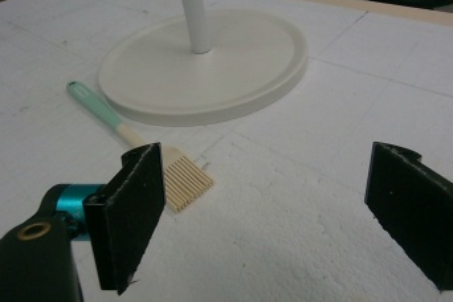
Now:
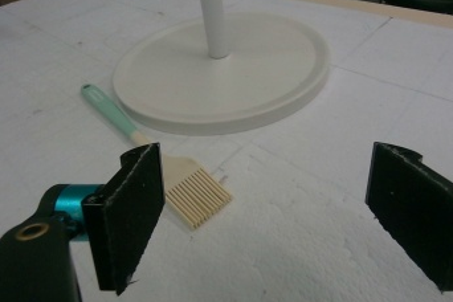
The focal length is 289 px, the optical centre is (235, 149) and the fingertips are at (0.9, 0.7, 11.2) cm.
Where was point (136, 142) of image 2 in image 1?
[122, 135]
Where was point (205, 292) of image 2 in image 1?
[189, 267]
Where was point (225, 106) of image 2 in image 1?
[207, 98]
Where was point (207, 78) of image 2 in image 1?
[190, 72]
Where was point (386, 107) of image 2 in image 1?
[359, 95]
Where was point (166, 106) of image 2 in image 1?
[150, 100]
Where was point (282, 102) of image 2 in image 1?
[262, 93]
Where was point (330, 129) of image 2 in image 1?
[307, 116]
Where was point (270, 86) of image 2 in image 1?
[251, 78]
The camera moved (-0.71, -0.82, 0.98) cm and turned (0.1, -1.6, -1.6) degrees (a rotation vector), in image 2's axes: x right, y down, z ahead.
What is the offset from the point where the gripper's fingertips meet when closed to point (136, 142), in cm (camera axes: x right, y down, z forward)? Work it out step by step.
Match in image 1: (122, 135)
Lens distortion: small
Without the rotation = (122, 135) rotated by (-0.1, 1.6, 1.6) degrees = (132, 133)
Shift in y = 133 − 142 = -9 px, too small to triangulate
Depth ≈ 21.3 cm
Right of the camera = (x − centre x) × depth ÷ focal length = (136 − 235) × 21.3 ÷ 289 = -7.3 cm
Down from the camera = (y − centre y) × depth ÷ focal length = (142 − 149) × 21.3 ÷ 289 = -0.5 cm
Offset = (right, down, depth) − fingertips = (-7.3, -0.5, 21.3) − (0.9, 0.7, 11.2) = (-8.2, -1.2, 10.1) cm
If I closed now, would that point be between the fingertips? no
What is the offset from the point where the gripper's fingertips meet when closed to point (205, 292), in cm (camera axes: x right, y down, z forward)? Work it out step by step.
Match in image 1: (189, 267)
Lens distortion: small
Without the rotation = (189, 267) rotated by (-0.1, 1.6, 1.6) degrees = (194, 266)
Shift in y = 266 − 292 = -26 px
Pixels from centre = 266 − 149 = 117 px
Depth = (focal length × move down − pixels from centre × move ahead) ÷ shift = (289 × (-0.82) − 117 × 0.98) ÷ (-26) = (-236.98 − 114.66) ÷ (-26) = -351.64 ÷ (-26) = 13.5 cm
Right of the camera = (x − centre x) × depth ÷ focal length = (205 − 235) × 13.5 ÷ 289 = -1.4 cm
Down from the camera = (y − centre y) × depth ÷ focal length = (292 − 149) × 13.5 ÷ 289 = 6.7 cm
Offset = (right, down, depth) − fingertips = (-1.4, 6.7, 13.5) − (0.9, 0.7, 11.2) = (-2.3, 6.0, 2.3) cm
If I closed now, would that point be between the fingertips? no
